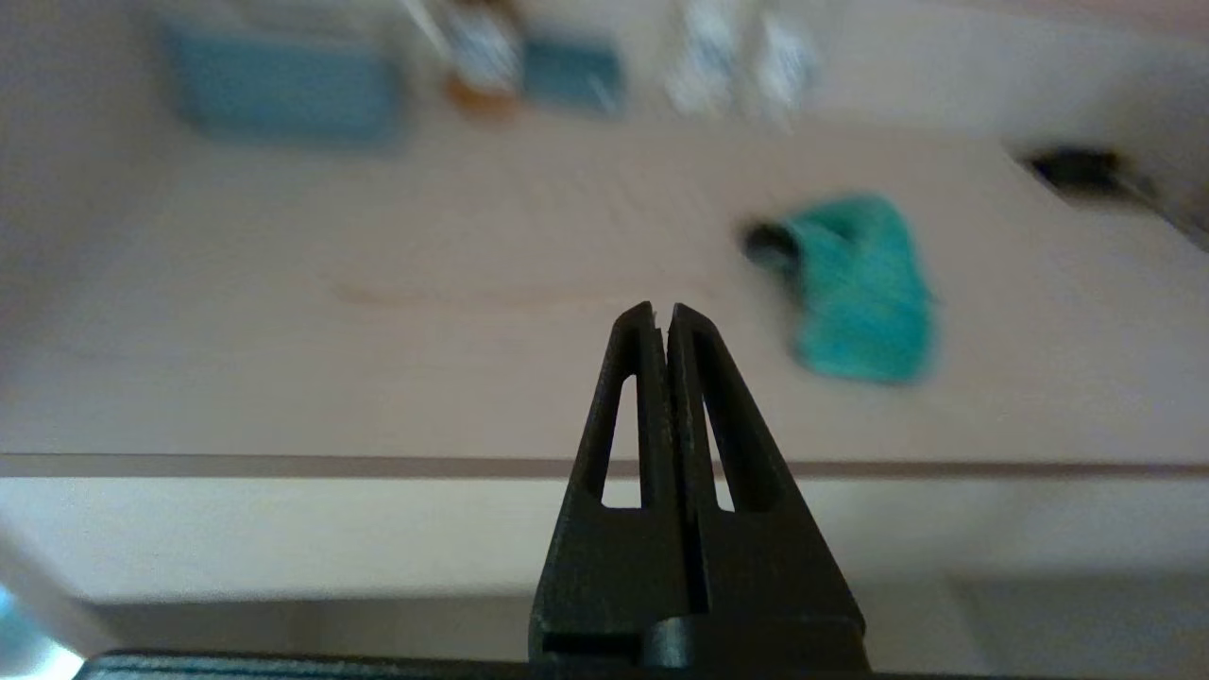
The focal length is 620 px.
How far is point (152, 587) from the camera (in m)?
0.398
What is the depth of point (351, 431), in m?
0.336
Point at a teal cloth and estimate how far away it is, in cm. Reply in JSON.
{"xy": [866, 324], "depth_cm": 41.7}
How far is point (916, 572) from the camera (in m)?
0.489
